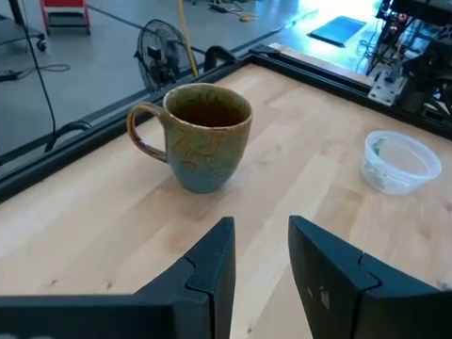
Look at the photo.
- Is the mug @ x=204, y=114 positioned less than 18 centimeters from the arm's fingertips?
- no
